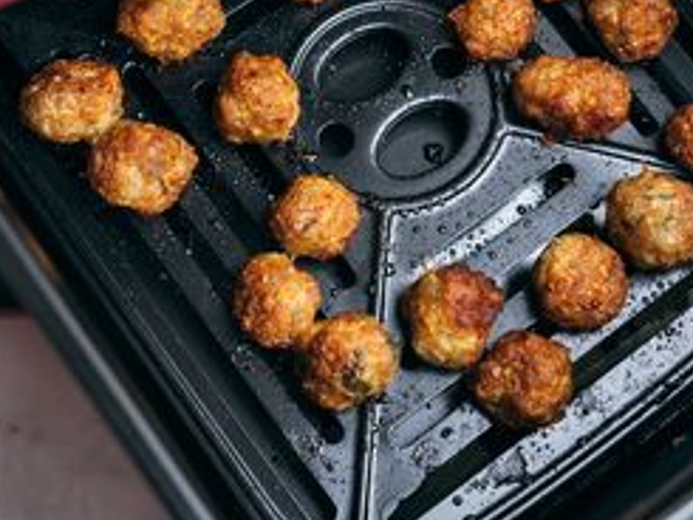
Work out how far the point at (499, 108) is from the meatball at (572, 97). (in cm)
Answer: 2.6cm
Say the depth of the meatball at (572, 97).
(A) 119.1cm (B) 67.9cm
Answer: B
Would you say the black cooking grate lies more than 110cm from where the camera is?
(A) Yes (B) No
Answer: B
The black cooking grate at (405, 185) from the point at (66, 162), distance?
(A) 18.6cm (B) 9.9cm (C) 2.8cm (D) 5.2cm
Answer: B
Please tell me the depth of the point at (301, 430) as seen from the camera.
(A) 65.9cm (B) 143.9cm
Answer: A
